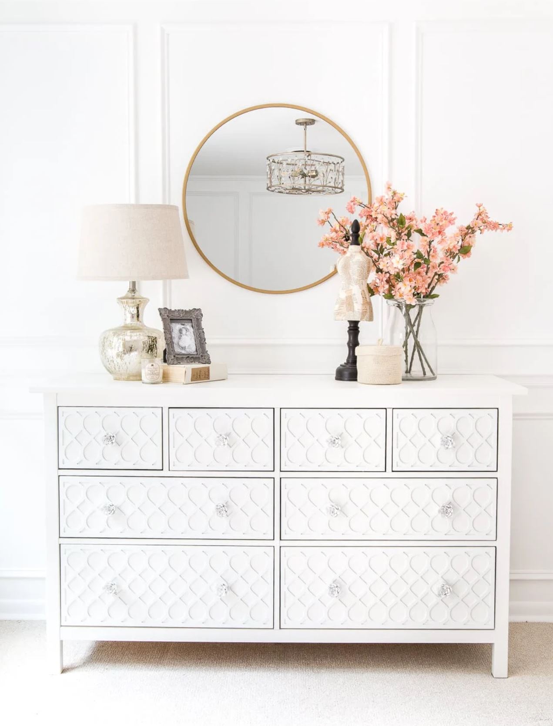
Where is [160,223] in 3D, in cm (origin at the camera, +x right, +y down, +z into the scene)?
(-39, -47, 222)

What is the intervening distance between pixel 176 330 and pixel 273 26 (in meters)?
1.22

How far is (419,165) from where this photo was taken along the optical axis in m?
2.52

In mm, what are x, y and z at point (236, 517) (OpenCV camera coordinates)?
(-128, 500, 2127)

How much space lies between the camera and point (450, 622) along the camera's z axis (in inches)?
83.8

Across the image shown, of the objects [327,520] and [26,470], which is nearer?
[327,520]

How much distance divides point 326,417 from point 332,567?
485 millimetres

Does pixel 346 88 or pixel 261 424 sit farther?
pixel 346 88

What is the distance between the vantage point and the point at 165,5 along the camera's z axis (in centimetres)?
250

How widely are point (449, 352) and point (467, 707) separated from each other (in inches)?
48.6

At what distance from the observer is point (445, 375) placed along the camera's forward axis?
2520mm

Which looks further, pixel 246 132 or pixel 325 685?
pixel 246 132

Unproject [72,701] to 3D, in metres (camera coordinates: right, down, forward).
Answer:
(-0.63, 1.05, 2.04)

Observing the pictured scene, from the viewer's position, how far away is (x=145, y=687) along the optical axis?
2.12m

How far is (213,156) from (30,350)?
1044 millimetres

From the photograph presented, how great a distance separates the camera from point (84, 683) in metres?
2.14

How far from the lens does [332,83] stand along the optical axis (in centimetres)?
250

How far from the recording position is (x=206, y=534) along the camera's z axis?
213cm

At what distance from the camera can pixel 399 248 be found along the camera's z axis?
220 centimetres

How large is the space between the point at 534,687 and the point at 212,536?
1.15m

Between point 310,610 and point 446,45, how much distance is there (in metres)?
2.10
